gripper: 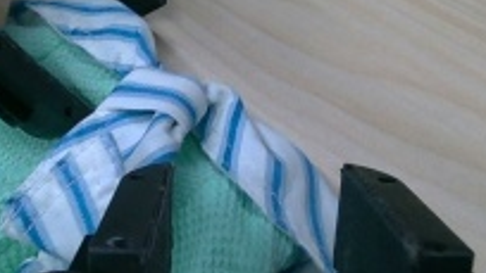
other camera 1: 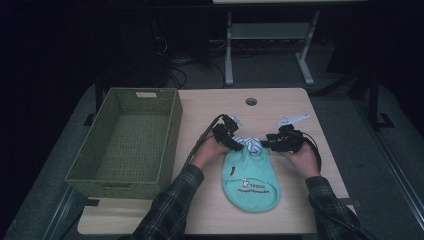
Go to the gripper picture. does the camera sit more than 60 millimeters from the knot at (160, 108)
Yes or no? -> yes
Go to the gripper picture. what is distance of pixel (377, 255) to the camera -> around 82 millimeters
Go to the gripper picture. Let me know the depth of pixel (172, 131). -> around 134 millimeters
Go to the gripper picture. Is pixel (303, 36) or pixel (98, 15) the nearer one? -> pixel (98, 15)
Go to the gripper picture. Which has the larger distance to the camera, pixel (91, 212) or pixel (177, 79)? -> pixel (177, 79)
